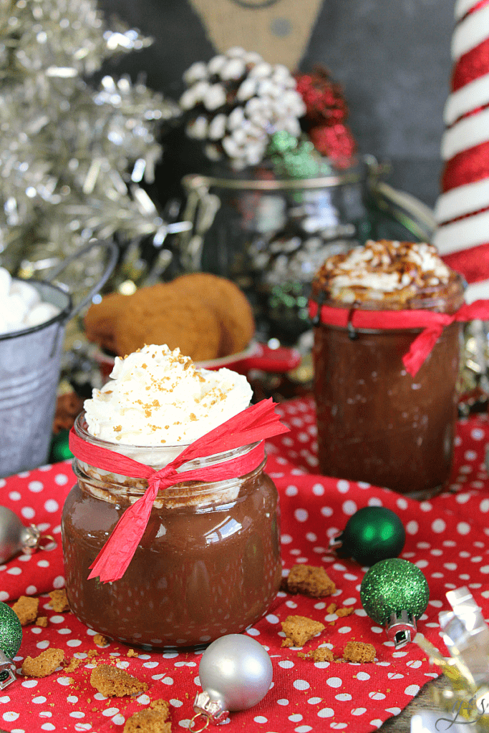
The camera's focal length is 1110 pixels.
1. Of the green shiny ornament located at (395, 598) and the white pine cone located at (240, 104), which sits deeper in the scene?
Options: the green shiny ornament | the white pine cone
the white pine cone
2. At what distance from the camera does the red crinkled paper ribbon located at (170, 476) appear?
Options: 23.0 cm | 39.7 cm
39.7 cm
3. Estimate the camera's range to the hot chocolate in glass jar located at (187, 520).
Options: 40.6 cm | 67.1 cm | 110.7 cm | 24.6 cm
40.6 cm
